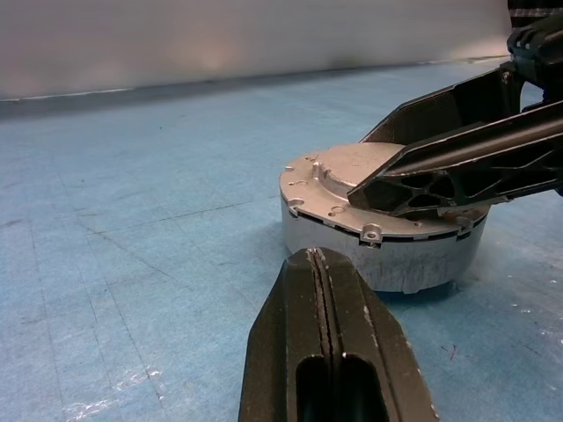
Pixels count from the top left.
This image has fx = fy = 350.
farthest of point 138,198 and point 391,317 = point 138,198
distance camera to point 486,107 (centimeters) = 15
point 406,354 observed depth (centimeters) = 6
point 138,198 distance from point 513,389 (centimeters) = 21
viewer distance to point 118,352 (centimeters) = 12
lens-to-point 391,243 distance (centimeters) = 12
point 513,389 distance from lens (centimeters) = 11
